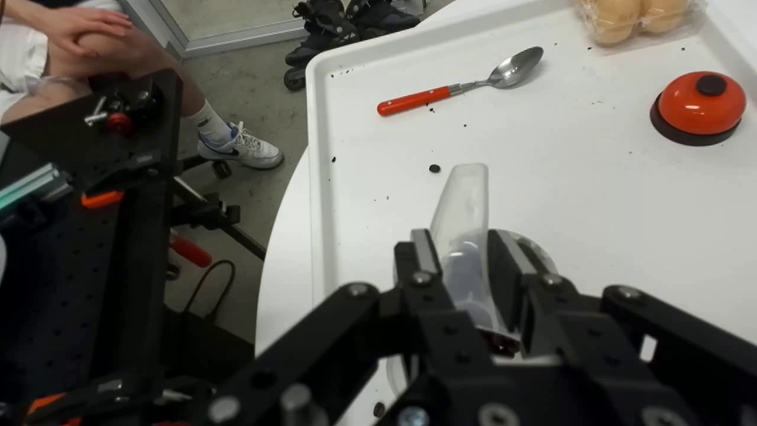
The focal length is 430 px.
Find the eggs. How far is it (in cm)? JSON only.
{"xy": [615, 21], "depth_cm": 45.8}
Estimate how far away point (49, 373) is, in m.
0.34
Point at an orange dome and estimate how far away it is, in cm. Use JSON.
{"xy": [701, 106], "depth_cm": 38.5}
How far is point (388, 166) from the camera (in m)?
0.48
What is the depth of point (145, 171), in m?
0.40
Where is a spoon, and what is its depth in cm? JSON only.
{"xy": [457, 89], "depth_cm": 49.9}
